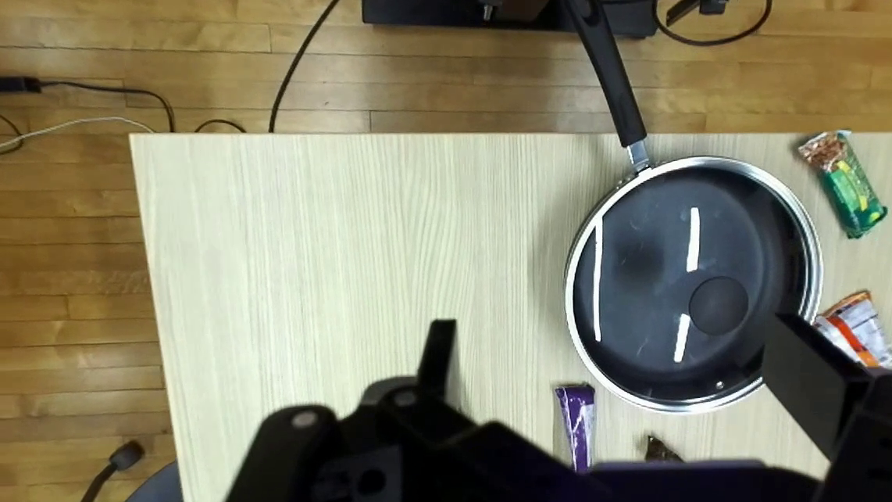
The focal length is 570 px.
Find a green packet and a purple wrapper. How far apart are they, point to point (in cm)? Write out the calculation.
Green packet: pixel (847, 184), depth ≈ 62.5 cm
Purple wrapper: pixel (578, 422), depth ≈ 67.3 cm
Gap across the image ≈ 39.5 cm
Depth gap = 67.3 - 62.5 = 4.8 cm
Distance = sqrt(gap across the image^2 + depth gap^2) = sqrt(39.5^2 + 4.8^2) = 39.8 cm
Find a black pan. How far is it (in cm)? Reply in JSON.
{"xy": [647, 251], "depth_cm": 64.2}
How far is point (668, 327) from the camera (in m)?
0.67
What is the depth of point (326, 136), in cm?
58.5
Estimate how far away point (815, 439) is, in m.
0.14
